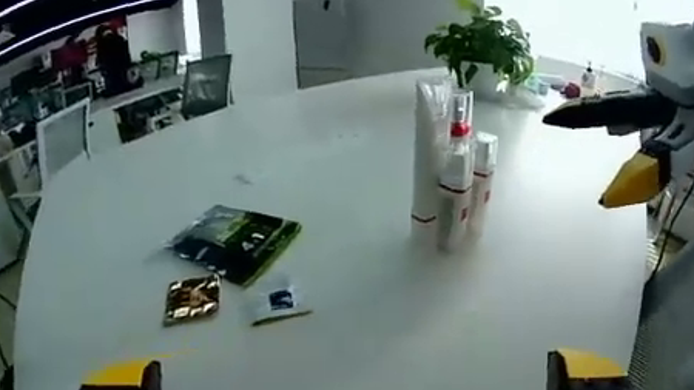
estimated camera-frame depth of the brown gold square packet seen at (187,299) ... 0.298 meters
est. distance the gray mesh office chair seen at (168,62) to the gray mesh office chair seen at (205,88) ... 1.687 meters
